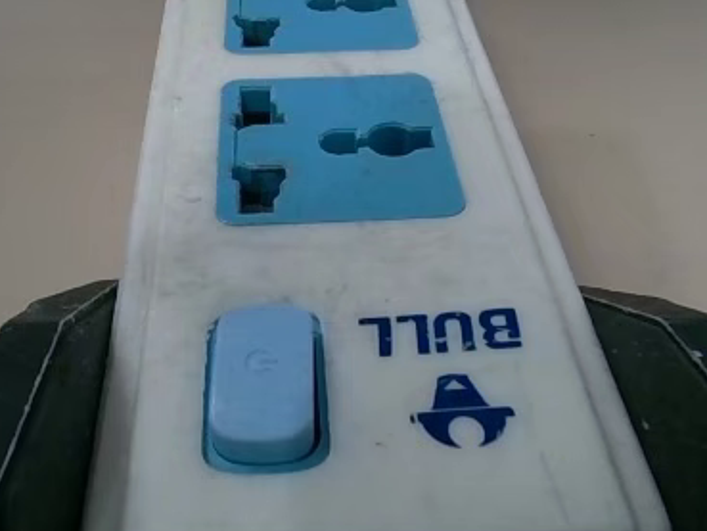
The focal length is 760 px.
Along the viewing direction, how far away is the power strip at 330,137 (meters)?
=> 0.105 meters
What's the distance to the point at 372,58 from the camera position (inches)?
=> 4.6 inches
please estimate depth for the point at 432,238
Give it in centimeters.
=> 8.9 centimeters
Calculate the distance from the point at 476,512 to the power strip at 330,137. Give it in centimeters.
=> 5.6 centimeters
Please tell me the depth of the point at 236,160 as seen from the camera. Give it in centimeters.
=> 9.9 centimeters
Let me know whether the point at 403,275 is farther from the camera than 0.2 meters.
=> Nope
